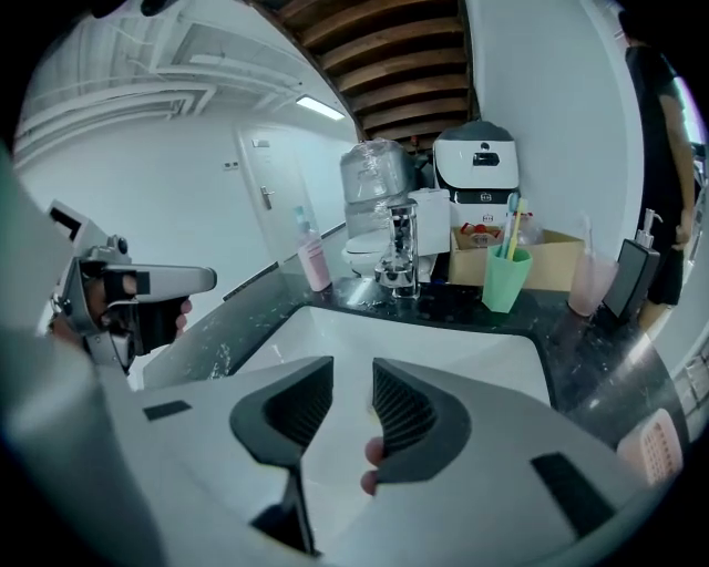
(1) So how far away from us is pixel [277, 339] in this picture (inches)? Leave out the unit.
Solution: 12.0
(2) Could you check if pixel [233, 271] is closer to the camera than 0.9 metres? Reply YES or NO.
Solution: NO
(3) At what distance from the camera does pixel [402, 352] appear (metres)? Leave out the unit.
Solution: 0.292
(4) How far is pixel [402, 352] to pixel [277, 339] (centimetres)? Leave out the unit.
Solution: 24.6
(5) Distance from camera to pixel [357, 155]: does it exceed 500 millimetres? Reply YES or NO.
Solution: YES
